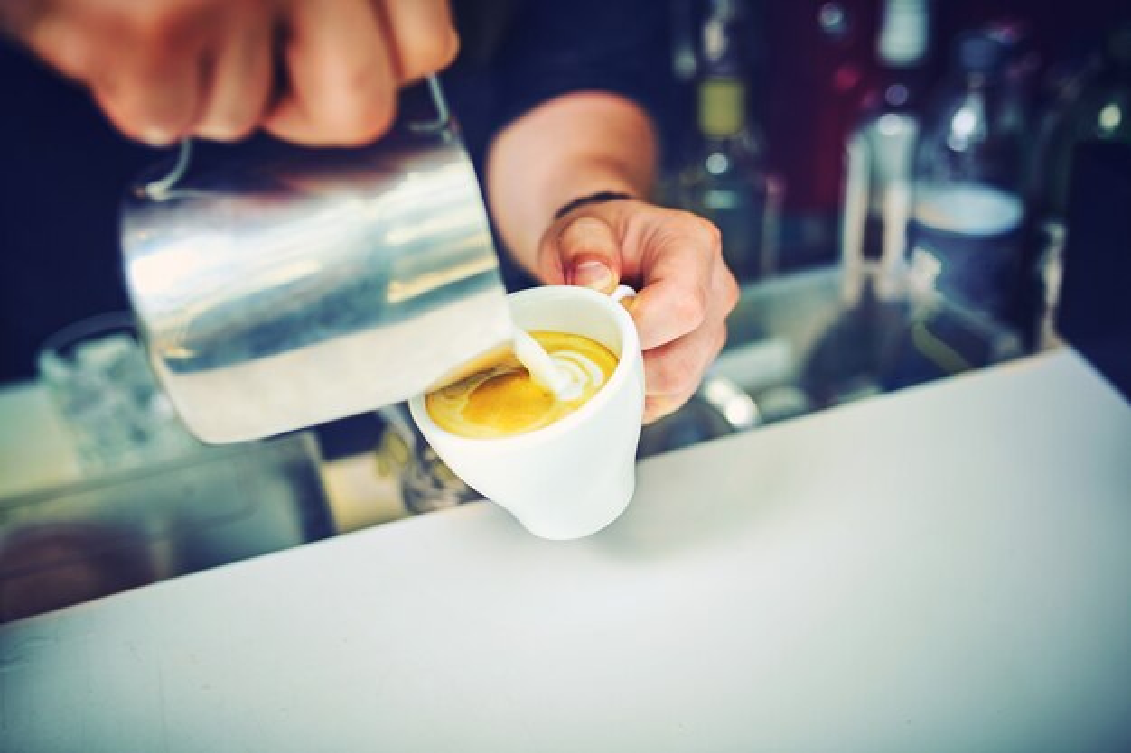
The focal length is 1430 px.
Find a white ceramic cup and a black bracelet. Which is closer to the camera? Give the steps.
White ceramic cup: at (570, 446), depth ≈ 47.6 cm
Black bracelet: at (591, 201), depth ≈ 64.9 cm
Depths: 47.6 < 64.9
Answer: white ceramic cup
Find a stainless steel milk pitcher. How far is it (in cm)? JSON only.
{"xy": [313, 278], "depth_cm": 44.8}
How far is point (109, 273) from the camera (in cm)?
86.0
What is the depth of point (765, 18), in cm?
87.5
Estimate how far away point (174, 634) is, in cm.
54.2
